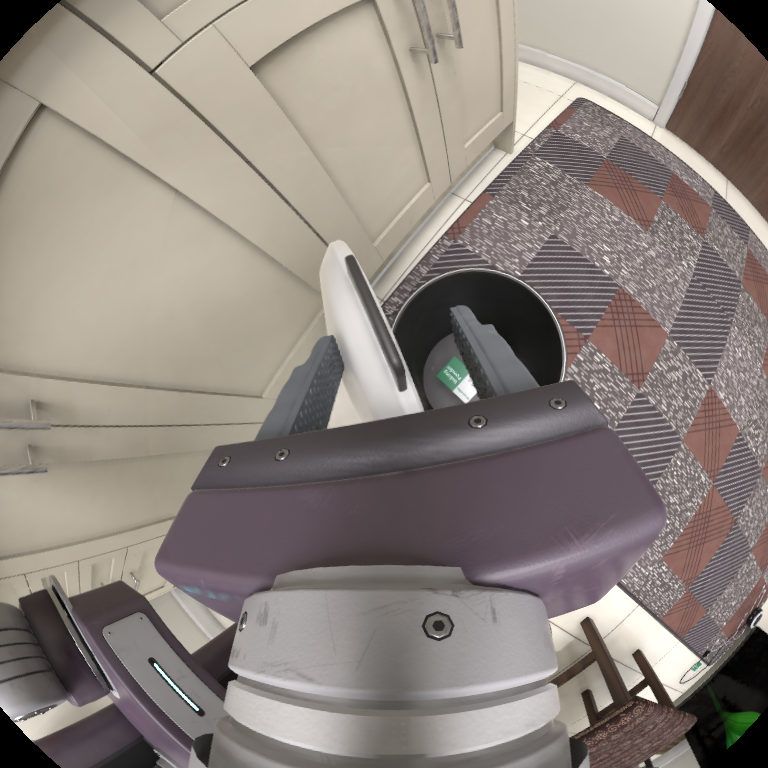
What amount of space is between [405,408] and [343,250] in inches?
4.38

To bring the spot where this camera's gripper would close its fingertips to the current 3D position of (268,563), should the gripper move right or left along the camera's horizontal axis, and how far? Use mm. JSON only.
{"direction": "left", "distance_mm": 28}

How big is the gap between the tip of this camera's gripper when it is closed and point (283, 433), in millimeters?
101

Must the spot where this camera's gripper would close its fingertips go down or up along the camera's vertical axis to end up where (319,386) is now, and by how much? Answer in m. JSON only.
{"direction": "down", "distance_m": 0.029}

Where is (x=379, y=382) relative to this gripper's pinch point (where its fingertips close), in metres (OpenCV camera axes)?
(-0.009, 0.027, -0.023)

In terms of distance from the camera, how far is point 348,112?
0.29 metres

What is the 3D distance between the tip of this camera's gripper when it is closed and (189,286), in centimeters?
29.9

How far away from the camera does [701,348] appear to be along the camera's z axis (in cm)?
52.3

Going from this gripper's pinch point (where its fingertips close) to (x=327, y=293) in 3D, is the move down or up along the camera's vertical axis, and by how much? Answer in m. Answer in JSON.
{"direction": "up", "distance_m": 0.031}

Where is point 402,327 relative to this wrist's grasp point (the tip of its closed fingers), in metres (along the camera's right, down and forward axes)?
(0.021, -0.056, 0.259)

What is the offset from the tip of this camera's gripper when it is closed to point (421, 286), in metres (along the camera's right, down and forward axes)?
(0.046, -0.108, 0.222)

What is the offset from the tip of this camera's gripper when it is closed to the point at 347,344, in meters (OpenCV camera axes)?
(-0.028, 0.005, -0.011)

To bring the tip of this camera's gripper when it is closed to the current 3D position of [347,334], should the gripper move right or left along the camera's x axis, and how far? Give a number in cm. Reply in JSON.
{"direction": "left", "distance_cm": 2.8}

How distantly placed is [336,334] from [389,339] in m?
0.07

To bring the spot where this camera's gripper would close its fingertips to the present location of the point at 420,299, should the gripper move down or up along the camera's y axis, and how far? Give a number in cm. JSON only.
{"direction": "up", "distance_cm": 9.6}

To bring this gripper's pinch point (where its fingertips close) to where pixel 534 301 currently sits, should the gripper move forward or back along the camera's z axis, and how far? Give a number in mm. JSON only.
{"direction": "forward", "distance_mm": 197}

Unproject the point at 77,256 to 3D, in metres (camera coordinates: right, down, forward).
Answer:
(-0.297, -0.123, 0.164)

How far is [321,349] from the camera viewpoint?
6.52 inches

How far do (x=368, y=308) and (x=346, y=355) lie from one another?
49mm

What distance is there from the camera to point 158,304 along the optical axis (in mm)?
289
